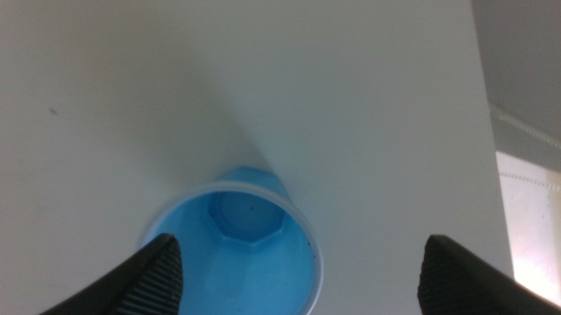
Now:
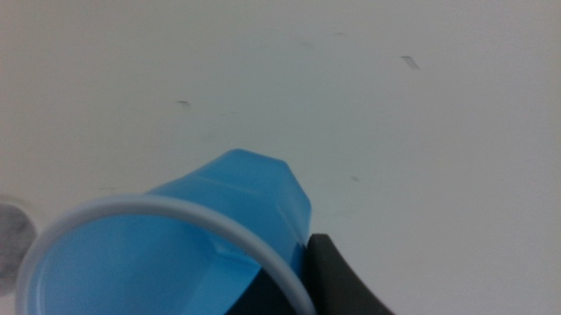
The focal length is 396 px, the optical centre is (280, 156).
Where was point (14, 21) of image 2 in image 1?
out of view
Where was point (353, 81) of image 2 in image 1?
out of view
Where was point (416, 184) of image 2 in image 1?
[114, 99]
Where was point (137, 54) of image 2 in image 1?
out of view
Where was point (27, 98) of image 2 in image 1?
out of view
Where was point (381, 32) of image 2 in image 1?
out of view
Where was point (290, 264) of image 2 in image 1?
on the gripper
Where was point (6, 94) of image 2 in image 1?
out of view
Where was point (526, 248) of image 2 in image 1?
[287, 157]
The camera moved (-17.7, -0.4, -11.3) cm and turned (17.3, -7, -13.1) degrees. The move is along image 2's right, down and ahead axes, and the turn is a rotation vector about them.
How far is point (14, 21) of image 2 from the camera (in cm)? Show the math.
Same point in image 1: out of view, so can't triangulate
Depth by eye ~ 39.2 cm
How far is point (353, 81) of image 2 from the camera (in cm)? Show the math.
Same point in image 1: out of view, so can't triangulate
Depth by eye ~ 35.3 cm
